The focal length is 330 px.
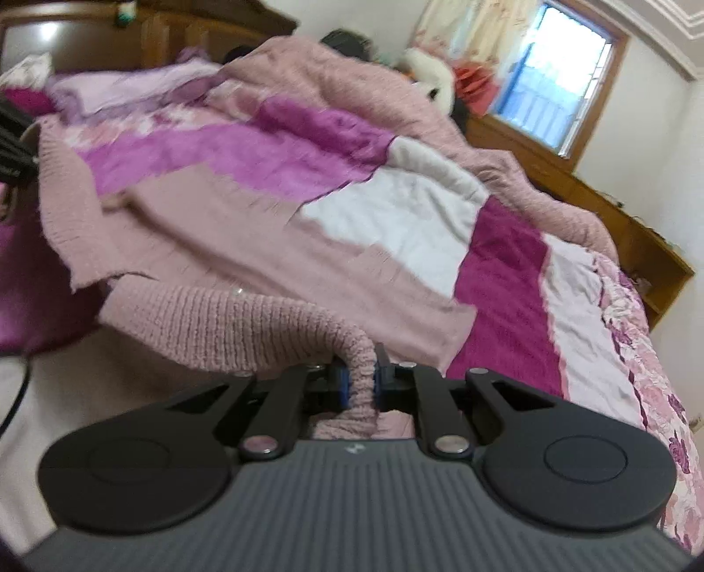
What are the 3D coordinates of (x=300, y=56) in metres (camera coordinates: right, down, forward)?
(-0.203, -0.769, 0.975)

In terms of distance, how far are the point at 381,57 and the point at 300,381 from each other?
301.8 cm

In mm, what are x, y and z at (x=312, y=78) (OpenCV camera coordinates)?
(-144, -624, 920)

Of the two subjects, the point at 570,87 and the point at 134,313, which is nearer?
the point at 134,313

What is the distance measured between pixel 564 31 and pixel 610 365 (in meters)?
3.059

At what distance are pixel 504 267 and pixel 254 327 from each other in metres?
0.592

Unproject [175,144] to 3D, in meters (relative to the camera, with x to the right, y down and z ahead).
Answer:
(-0.374, -0.264, 0.563)

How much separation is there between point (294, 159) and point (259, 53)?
0.626m

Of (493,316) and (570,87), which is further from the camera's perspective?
(570,87)

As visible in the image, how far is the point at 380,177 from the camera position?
774mm

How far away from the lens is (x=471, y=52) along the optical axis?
6.607ft

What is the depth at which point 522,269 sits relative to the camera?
616 mm

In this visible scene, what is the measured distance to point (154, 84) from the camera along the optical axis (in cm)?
68.5

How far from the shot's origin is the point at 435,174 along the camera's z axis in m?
0.774

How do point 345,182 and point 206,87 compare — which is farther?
point 206,87

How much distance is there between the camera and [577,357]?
41.6 centimetres

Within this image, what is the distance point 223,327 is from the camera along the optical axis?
125mm

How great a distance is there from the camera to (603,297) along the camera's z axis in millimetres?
643

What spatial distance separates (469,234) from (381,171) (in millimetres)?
276

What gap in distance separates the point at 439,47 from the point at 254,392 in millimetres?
2907

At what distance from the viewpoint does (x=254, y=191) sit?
1.563ft

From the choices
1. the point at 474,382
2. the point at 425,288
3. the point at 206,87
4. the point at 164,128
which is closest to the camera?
the point at 474,382

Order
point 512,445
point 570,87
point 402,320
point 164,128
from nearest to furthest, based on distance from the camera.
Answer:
point 512,445, point 402,320, point 164,128, point 570,87
